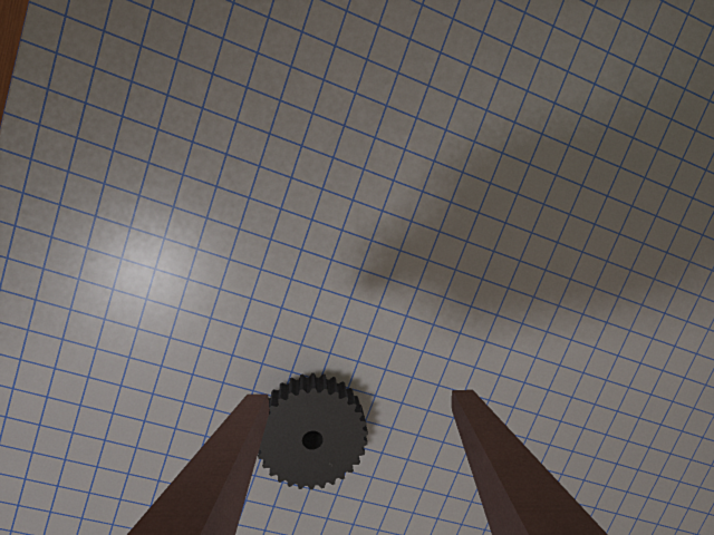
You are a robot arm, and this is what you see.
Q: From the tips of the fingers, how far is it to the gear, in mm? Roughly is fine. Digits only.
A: 87
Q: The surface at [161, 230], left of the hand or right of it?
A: left
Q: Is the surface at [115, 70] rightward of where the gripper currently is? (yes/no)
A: No
